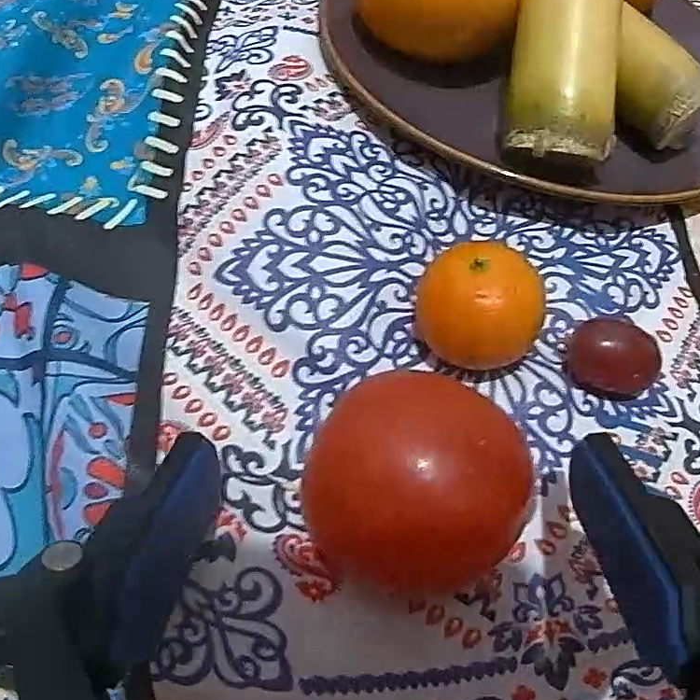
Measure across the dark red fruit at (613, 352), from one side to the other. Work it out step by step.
Physical span ≈ 2.1 cm
Edge pixels: (608, 394), (618, 318)
Span in the image = √((618 − 608)² + (394 − 318)²) = 77 px
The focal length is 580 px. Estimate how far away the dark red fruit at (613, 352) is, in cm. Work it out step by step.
Distance = focal length × physical span ÷ span in the image = 580 × 2.1 ÷ 77 = 15.8 cm
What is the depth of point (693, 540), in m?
0.077
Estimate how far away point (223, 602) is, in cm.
10.2
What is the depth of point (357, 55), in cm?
19.7
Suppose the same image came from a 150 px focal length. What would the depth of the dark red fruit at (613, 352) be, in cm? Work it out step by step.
Distance = focal length × physical span ÷ span in the image = 150 × 2.1 ÷ 77 = 4.1 cm
